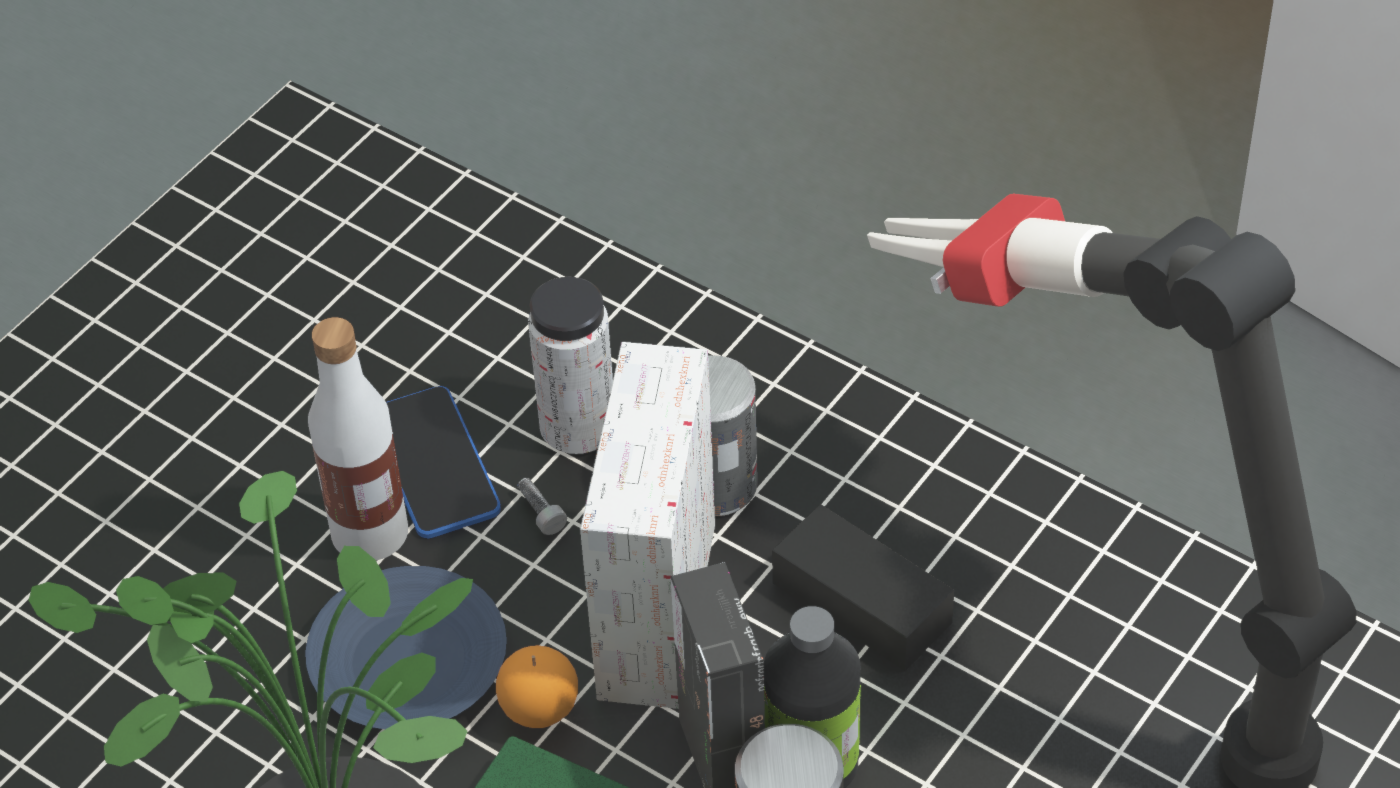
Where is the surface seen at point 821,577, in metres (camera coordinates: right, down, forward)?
(0.090, 0.136, 2.181)

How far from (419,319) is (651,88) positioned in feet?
4.666

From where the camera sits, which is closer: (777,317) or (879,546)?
(879,546)

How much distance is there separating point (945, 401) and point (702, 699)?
146.0 cm

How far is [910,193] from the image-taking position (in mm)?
3655

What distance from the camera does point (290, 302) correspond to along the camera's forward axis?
7.991 ft

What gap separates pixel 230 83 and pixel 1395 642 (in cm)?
207.5

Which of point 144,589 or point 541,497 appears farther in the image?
point 541,497

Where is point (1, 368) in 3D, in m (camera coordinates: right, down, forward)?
(-0.571, -0.021, 2.397)

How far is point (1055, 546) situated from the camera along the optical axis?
88.50 inches

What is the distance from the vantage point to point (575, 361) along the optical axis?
223.0 centimetres

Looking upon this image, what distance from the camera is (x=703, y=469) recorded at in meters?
2.157

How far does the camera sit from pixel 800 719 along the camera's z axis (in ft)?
6.662

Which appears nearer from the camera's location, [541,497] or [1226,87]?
[541,497]

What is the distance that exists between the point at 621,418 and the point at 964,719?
34.1 centimetres

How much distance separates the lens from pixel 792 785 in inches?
78.15

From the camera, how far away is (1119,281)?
1.957 m
